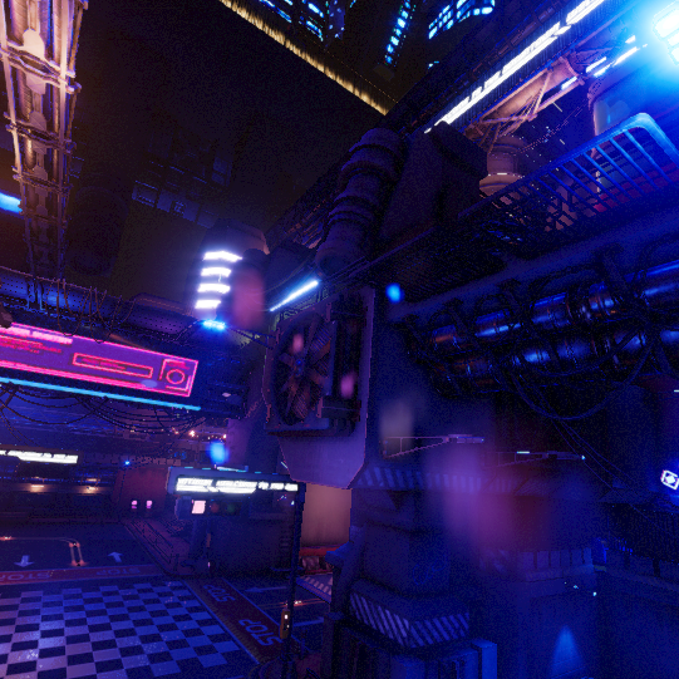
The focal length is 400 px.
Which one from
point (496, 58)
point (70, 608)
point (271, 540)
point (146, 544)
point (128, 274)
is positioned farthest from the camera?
point (128, 274)

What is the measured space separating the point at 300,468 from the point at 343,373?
4019 mm

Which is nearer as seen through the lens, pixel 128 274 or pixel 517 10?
pixel 517 10

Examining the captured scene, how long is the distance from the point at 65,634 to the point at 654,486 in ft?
95.0

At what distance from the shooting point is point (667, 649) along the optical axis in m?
15.1

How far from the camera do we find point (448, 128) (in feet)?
79.6

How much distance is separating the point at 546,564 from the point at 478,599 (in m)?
3.10

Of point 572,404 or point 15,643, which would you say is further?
point 572,404

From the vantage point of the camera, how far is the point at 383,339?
12160 millimetres

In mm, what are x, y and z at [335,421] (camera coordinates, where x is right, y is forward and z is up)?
(-134, 11012, -2290)

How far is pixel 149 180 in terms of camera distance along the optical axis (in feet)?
253

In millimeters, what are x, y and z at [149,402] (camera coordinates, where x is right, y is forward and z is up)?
(-13049, 26653, -4363)

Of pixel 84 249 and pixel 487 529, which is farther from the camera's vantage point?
pixel 84 249

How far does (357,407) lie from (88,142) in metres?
79.5

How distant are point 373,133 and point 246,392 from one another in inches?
787

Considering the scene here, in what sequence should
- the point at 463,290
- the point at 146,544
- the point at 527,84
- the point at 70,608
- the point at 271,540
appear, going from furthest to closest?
the point at 527,84, the point at 146,544, the point at 271,540, the point at 70,608, the point at 463,290

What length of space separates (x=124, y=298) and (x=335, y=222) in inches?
2764

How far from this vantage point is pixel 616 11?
3004 centimetres

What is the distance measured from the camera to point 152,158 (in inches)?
2980

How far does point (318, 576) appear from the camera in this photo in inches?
1114

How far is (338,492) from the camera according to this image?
34.7 metres

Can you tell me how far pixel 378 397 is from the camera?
38.0 feet

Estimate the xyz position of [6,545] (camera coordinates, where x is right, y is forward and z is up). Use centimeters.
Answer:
(-2481, 2777, -1537)
